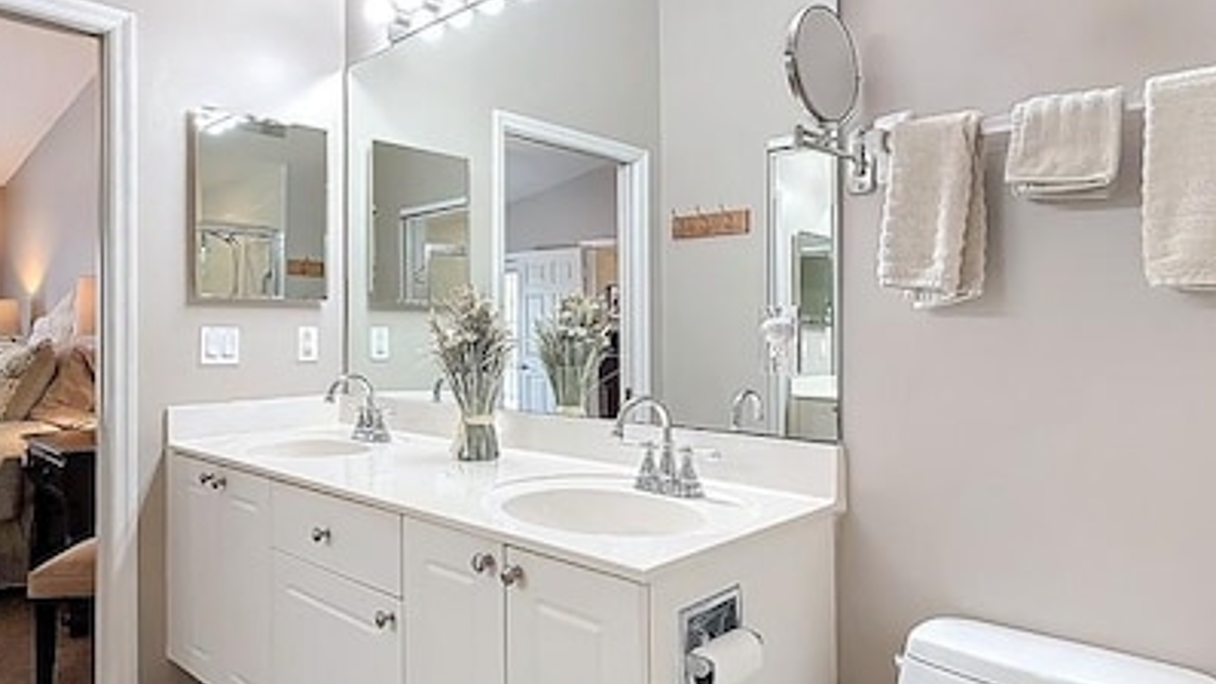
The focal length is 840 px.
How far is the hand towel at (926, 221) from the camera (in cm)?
137.6
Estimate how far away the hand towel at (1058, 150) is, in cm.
123.3
